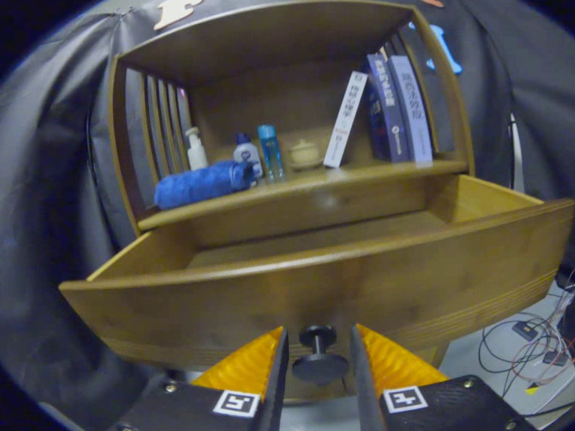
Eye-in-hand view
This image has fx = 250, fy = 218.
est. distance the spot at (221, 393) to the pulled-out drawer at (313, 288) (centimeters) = 9
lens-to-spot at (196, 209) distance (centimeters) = 34
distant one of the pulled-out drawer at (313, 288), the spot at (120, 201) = spot at (120, 201)
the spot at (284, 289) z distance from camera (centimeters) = 14
